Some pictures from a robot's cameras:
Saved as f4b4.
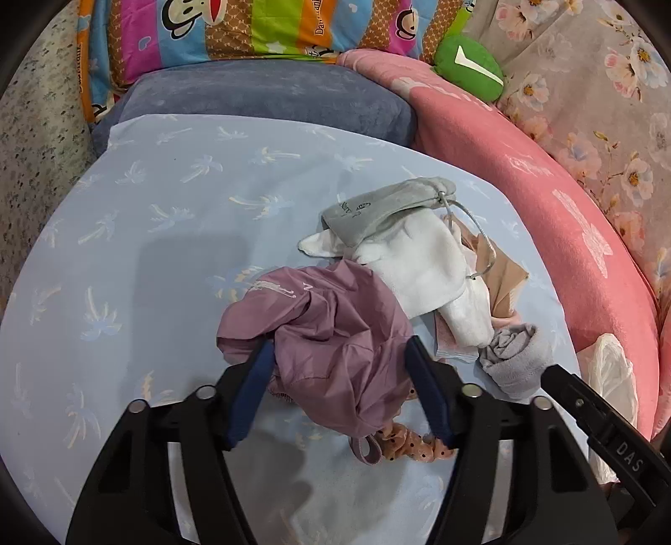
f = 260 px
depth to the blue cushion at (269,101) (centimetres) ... 40
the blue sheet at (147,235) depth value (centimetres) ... 17
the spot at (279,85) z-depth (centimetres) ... 44
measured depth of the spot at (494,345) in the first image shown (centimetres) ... 17
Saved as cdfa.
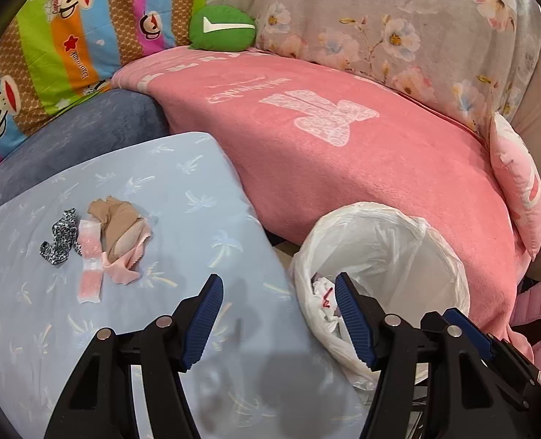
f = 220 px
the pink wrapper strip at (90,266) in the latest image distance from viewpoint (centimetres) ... 21
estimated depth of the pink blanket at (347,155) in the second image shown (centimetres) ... 34
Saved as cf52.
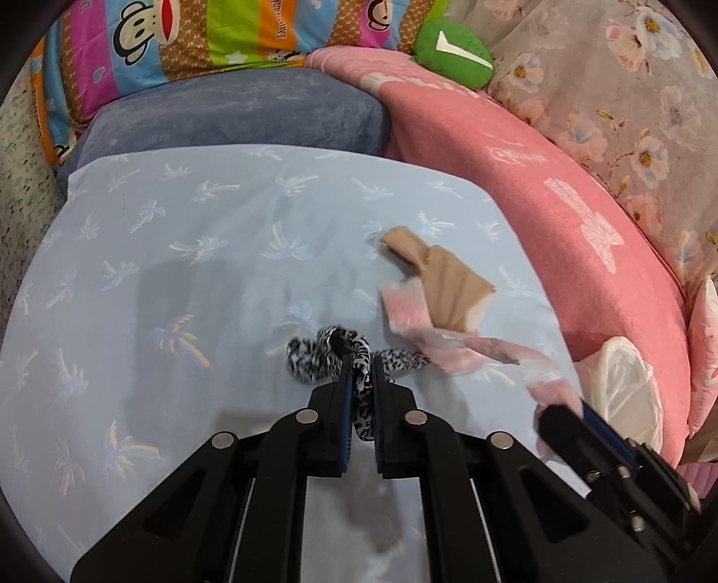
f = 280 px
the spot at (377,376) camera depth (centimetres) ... 10
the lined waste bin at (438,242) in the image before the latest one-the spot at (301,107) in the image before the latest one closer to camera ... lined waste bin at (438,242) in the image before the latest one
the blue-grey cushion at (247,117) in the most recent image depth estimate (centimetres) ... 40
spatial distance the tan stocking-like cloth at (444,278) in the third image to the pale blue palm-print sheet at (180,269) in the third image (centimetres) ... 23
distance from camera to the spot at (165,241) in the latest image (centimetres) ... 20
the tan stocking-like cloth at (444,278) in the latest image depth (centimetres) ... 23
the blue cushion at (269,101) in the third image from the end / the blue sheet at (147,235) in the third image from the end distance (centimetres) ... 38
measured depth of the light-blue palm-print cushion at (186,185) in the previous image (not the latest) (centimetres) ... 32
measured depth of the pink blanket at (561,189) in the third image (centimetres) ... 44
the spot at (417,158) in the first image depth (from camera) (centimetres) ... 34
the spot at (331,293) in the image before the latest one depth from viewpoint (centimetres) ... 37
